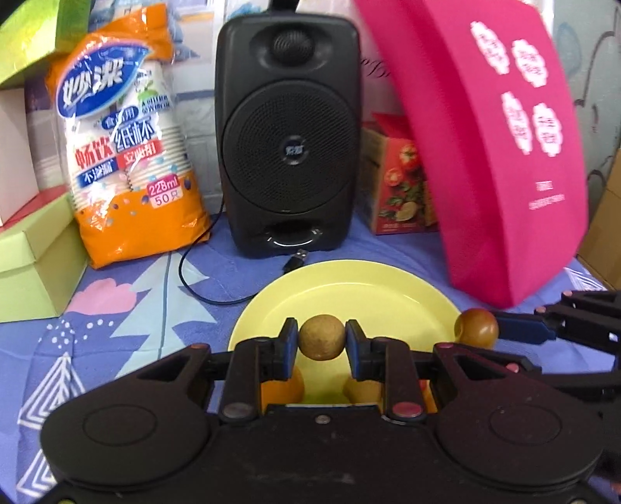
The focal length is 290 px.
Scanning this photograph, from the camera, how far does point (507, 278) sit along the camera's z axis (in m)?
0.206

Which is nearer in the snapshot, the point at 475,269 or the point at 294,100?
the point at 294,100

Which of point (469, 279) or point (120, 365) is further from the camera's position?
point (469, 279)

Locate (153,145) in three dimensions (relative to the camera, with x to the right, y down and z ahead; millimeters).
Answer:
(-158, -105, 226)

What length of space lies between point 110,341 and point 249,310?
12.8cm

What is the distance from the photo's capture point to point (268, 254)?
28.5 centimetres

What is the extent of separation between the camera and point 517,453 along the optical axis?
0.123ft

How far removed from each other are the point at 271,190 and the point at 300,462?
8.78 inches

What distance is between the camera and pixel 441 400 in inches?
3.00

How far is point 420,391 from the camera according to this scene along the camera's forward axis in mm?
68

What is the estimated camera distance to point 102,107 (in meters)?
0.185

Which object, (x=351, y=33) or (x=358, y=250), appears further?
(x=358, y=250)

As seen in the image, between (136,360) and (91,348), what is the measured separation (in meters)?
0.053

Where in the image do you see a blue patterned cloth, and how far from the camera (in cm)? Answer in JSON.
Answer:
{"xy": [128, 309], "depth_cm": 21.5}

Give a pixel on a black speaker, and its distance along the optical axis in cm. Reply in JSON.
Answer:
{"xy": [289, 135], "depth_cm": 22.0}

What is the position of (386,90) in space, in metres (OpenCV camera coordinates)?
(0.089, -0.223, 0.338)

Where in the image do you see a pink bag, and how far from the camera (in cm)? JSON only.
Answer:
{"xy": [500, 135], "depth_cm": 20.9}

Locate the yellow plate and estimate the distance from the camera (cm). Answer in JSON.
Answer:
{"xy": [349, 286], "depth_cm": 25.4}

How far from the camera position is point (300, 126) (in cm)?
21.8

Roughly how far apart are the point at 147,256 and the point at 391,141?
277 millimetres

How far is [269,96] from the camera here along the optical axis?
0.199 meters

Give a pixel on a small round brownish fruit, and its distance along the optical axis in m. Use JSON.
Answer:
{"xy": [322, 337], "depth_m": 0.134}
